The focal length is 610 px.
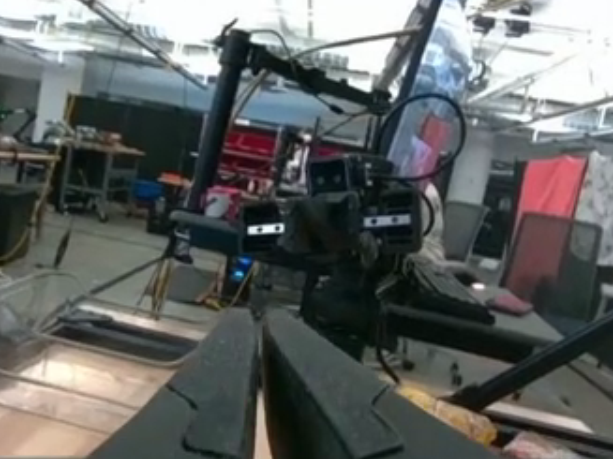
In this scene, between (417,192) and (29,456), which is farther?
(417,192)

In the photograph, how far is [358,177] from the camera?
2.148 ft

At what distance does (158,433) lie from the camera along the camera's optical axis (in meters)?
0.061

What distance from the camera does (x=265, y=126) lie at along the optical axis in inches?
133.61

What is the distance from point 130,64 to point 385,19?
1.981 metres

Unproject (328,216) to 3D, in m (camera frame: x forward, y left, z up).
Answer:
(0.594, -0.019, 0.012)

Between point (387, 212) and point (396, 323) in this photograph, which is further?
point (396, 323)

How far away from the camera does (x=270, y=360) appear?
9.1 centimetres

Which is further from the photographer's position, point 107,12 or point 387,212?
point 107,12

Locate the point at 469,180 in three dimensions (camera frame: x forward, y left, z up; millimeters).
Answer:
(4679, -1156, 355)

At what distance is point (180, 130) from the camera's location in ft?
15.349

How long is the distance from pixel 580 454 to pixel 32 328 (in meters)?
0.579

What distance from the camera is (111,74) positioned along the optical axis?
4.734m

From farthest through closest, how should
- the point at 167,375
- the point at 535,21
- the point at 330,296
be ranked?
the point at 535,21 → the point at 330,296 → the point at 167,375

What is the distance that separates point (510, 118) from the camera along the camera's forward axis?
15.164 feet

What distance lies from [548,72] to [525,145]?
551 millimetres

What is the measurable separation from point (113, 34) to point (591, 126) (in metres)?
3.523

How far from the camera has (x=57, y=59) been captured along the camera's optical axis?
4668 mm

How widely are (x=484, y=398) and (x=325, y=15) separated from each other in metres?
4.038

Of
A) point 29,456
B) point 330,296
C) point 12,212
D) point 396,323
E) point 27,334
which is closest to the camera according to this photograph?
point 29,456

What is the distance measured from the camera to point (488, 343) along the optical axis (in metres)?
0.944

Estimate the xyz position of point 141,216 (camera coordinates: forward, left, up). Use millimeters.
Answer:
(4732, 1327, 105)

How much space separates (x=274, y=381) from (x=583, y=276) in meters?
3.050
